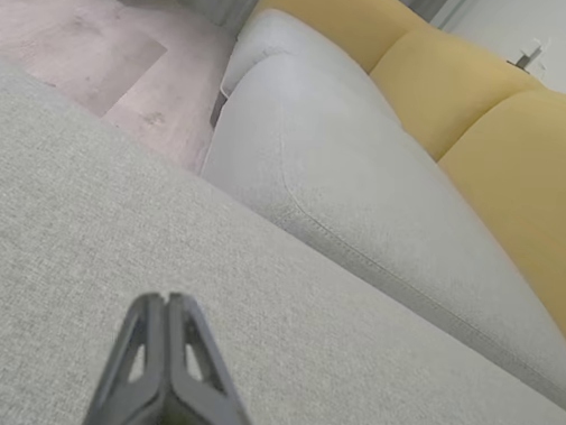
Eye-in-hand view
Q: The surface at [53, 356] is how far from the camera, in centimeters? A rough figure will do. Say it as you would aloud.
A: Eighteen centimetres
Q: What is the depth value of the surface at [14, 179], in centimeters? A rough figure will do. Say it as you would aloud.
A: Twenty-five centimetres
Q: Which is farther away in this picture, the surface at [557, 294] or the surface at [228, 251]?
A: The surface at [557, 294]
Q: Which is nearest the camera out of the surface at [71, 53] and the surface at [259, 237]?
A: The surface at [259, 237]
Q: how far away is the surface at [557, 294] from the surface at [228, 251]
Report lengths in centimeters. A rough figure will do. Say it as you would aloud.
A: Eighty-nine centimetres
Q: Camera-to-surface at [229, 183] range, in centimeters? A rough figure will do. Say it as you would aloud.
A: Eighty centimetres
